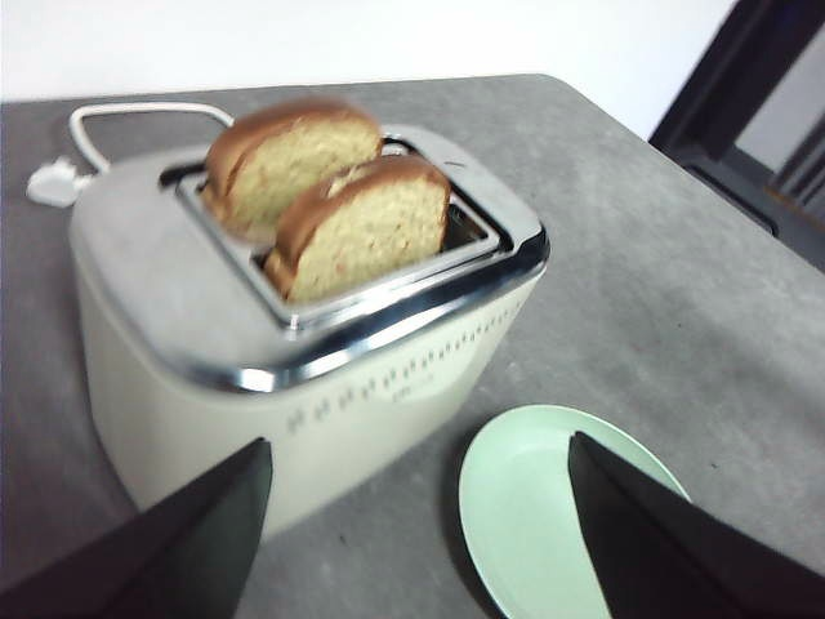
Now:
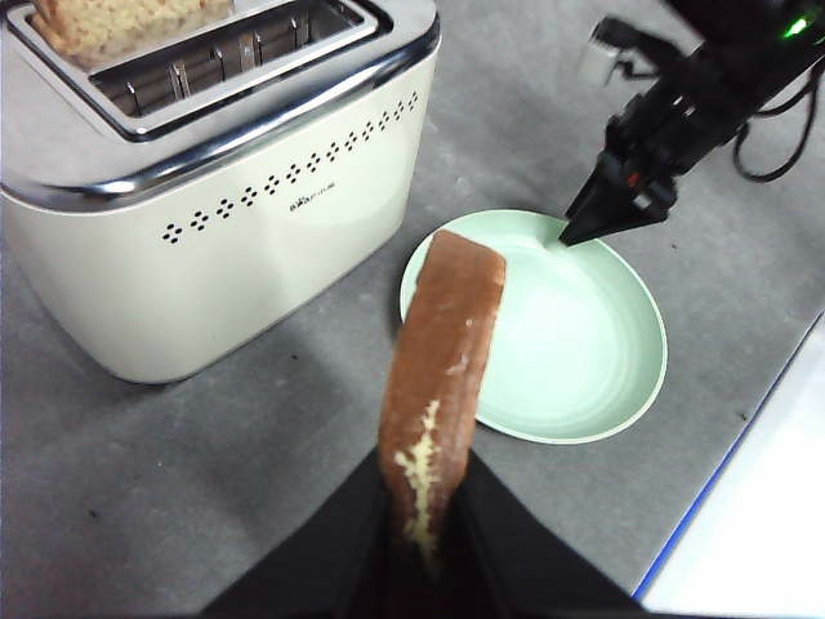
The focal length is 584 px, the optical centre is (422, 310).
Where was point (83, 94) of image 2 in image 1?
[246, 276]
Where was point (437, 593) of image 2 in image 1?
moved
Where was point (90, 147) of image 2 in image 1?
[247, 333]
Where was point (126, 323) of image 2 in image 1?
hidden
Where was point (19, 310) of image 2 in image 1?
[72, 446]
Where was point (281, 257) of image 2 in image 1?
[365, 439]
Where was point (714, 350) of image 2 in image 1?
hidden
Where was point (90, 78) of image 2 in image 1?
[248, 261]
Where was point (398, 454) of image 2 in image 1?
moved
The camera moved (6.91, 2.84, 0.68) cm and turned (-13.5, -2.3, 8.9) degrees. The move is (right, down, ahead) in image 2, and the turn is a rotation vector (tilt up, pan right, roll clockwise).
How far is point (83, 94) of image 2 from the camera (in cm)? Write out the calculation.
Match in image 1: (246, 276)
Lens distortion: small
Without the rotation = (246, 276) rotated by (13.5, 2.3, -8.9) degrees = (251, 162)
Parallax in x = 251 − 83 = 168 px
Pixels from centre = 251 − 422 = -171 px
Depth = (focal length × move right − pixels from centre × move ahead) / parallax = (584 × 6.91 − (-171) × 0.68) / 168 = (4035.44 − (-116.28)) / 168 = 4151.72 / 168 = 24.7 cm
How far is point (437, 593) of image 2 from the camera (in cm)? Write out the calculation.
Match in image 1: it moved, so can't triangulate
Depth by eye ≈ 8.9 cm
